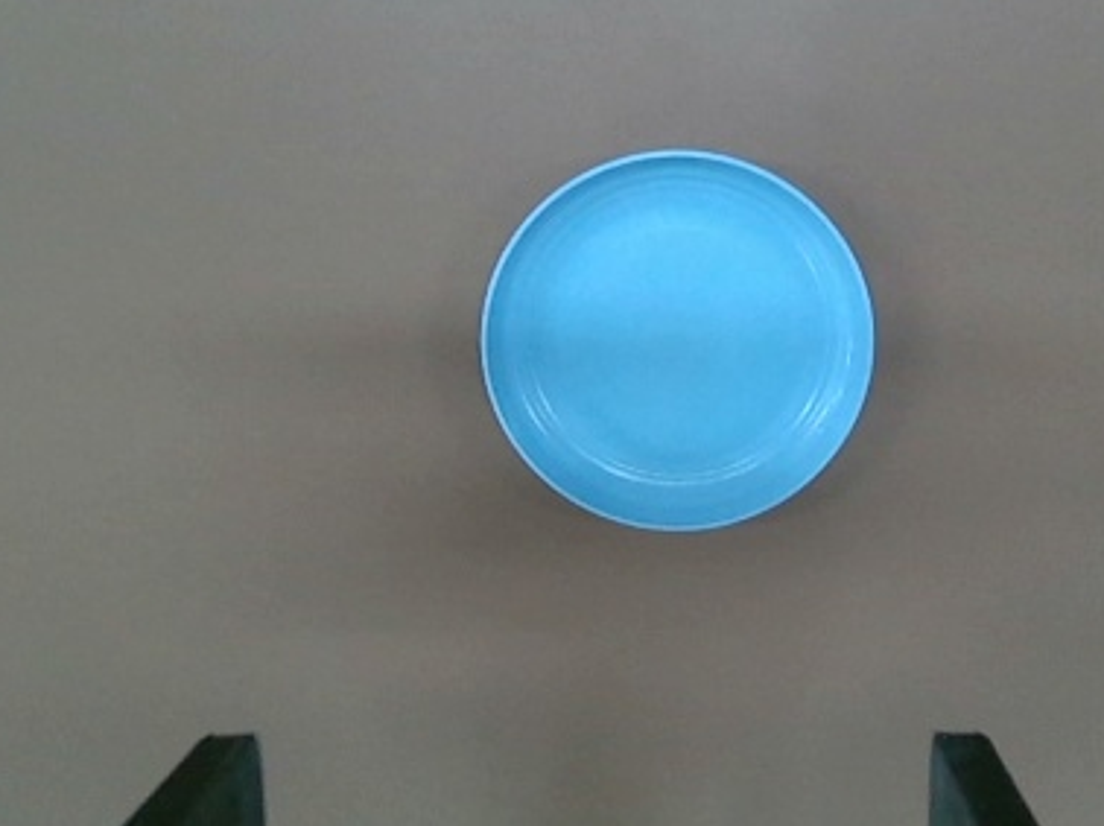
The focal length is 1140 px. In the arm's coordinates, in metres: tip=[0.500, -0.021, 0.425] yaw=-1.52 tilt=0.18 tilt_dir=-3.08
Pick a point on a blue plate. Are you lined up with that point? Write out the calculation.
Blue plate: pixel (679, 305)
Spot straight below the gripper: (648, 232)
Error right in the image: about 0.015 m
Error up in the image: about -0.038 m
Image right, in the arm's axes = (cos(yaw), sin(yaw)) = (cos(-1.52), sin(-1.52)) = (0.051, -0.999)
Image up, in the arm's axes = (-sin(yaw), cos(yaw)) = (0.999, 0.051)
Move = error right * image right + error up * image up = 0.015 * (0.051, -0.999) + (-0.038) * (0.999, 0.051) = (-0.037, -0.017) m
Goal = tip + move = (0.500, -0.021) + (-0.037, -0.017) = (0.463, -0.038) m
Distance to move = sqrt((-0.037)^2 + (-0.017)^2) = 0.041 m
Lined up (within 0.02 m)? 0.041 >= 0.02, so no
